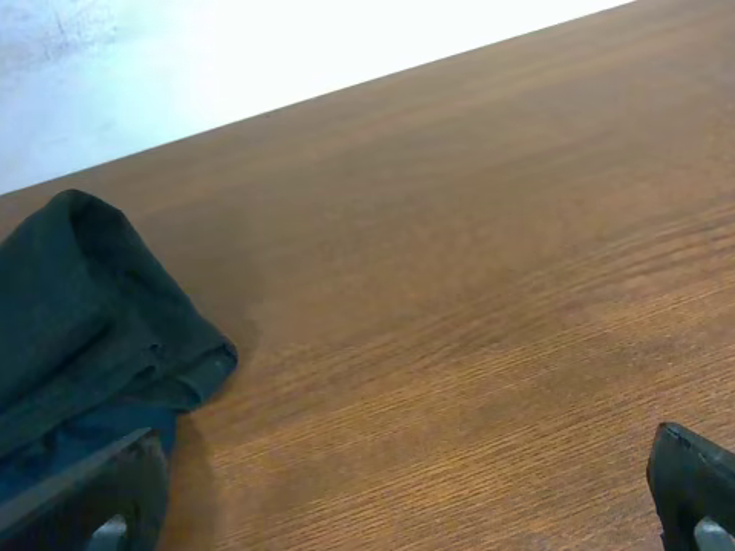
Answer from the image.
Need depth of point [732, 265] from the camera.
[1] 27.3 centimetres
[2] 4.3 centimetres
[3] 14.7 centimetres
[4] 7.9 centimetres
1

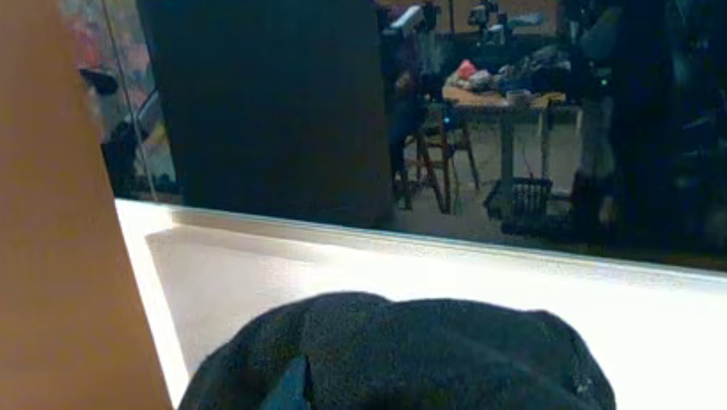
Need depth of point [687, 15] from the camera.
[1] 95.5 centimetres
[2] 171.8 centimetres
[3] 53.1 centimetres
3

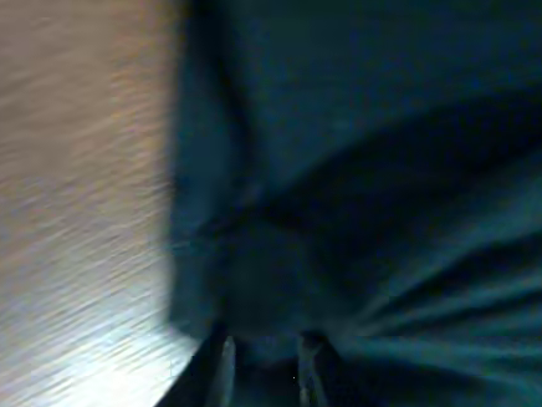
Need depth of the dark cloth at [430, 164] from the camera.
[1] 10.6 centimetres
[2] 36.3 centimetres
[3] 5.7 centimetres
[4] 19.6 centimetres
1

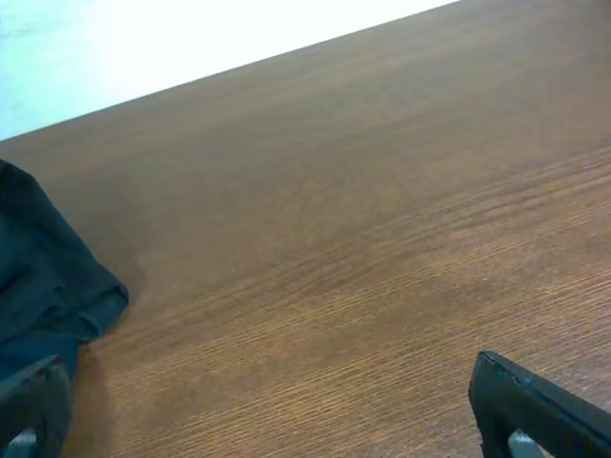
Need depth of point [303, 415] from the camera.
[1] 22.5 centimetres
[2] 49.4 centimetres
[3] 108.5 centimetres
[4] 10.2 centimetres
1

